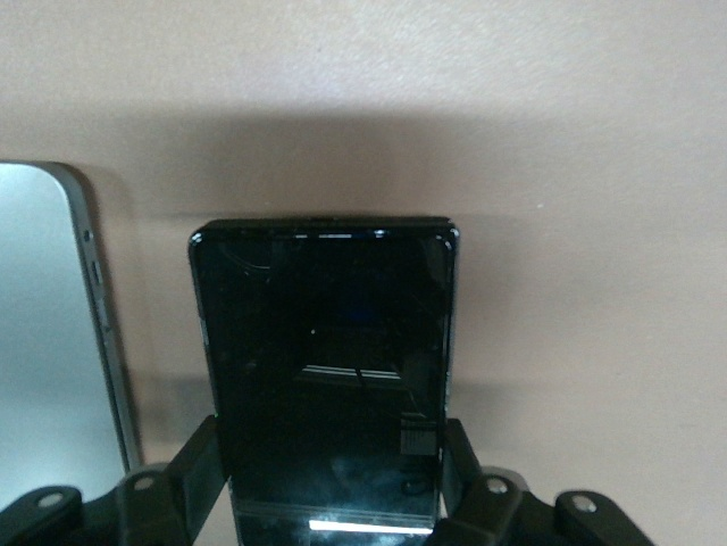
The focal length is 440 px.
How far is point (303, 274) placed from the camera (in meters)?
0.113

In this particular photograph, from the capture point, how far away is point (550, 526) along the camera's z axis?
0.101 metres

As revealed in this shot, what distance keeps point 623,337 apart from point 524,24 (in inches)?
4.01

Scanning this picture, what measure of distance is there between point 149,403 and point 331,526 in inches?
3.09

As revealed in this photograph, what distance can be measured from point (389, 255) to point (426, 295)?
0.014 metres

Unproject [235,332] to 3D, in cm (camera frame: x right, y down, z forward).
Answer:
(-3.6, 1.6, 12.1)

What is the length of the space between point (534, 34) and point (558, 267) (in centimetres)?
6.7

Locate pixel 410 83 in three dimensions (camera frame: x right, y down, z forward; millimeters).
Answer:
(12, -53, 121)

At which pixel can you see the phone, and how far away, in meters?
(328,364), 0.122 meters

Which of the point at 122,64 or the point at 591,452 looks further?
the point at 591,452

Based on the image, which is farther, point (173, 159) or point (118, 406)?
point (118, 406)

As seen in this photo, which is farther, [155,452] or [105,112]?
[155,452]

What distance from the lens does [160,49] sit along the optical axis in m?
0.120

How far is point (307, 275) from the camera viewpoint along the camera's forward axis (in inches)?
4.44

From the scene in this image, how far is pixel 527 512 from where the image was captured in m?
0.106

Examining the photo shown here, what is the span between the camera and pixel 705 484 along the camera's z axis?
0.165 metres

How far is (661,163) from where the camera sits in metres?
0.126

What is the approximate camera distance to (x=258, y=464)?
0.444 ft
